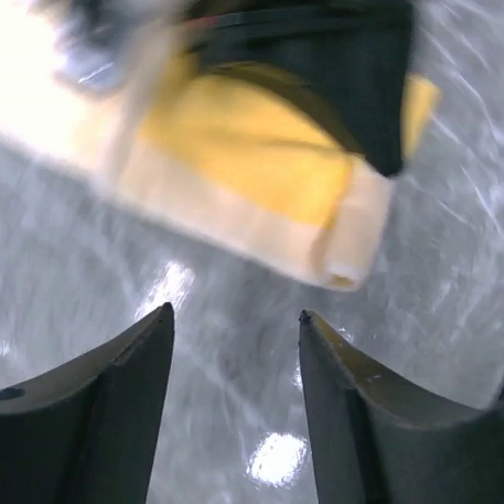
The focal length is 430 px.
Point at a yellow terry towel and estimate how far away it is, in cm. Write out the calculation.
Pixel: (231, 168)
Endpoints: (141, 126), (382, 228)
Apparent size = √((382 - 141)² + (228 - 126)²) = 262 px
Real size ≈ 14.5 cm
Distance from the camera = focal length × real size / apparent size = 430 × 14.5 / 262 = 23.8 cm
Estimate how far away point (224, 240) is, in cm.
24.4
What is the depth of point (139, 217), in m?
0.249
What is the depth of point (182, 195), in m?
0.243
